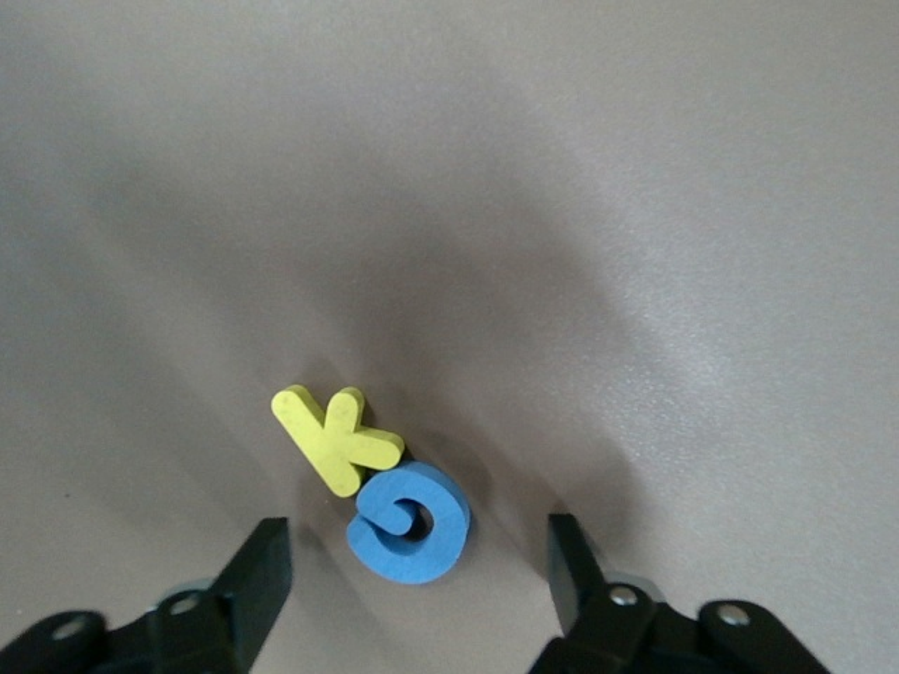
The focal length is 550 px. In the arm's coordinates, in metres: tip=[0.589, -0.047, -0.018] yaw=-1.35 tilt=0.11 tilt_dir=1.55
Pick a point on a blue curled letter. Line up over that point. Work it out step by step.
Blue curled letter: pixel (388, 499)
Spot straight below the gripper: (417, 537)
Error right in the image ~ -0.004 m
Error up in the image ~ 0.019 m
Image right, in the arm's axes = (cos(yaw), sin(yaw)) = (cos(-1.35), sin(-1.35)) = (0.219, -0.976)
Image up, in the arm's axes = (-sin(yaw), cos(yaw)) = (0.976, 0.219)
Move = error right * image right + error up * image up = -0.004 * (0.219, -0.976) + 0.019 * (0.976, 0.219) = (0.018, 0.008) m
Goal = tip + move = (0.589, -0.047) + (0.018, 0.008) = (0.607, -0.039) m
Distance to move = sqrt(0.018**2 + 0.008**2) = 0.01970 m
Lined up to begin with (within 0.02 m)? 0.01970 < 0.02, so yes
